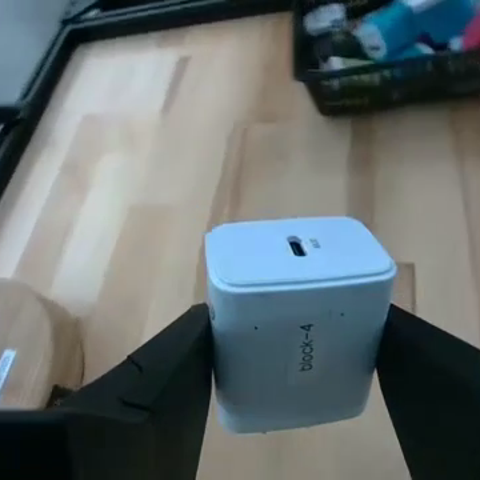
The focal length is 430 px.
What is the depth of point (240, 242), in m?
0.093
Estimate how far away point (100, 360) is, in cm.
28.8
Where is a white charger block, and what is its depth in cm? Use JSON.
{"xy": [295, 327], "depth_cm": 8.6}
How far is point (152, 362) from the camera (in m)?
0.072
